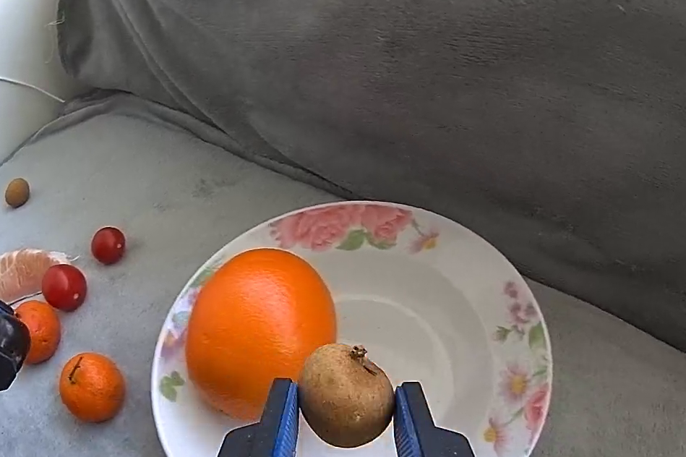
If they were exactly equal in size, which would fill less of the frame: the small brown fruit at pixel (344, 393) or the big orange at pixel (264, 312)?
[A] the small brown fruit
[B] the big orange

B

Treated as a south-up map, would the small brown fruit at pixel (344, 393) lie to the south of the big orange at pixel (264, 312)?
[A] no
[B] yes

A

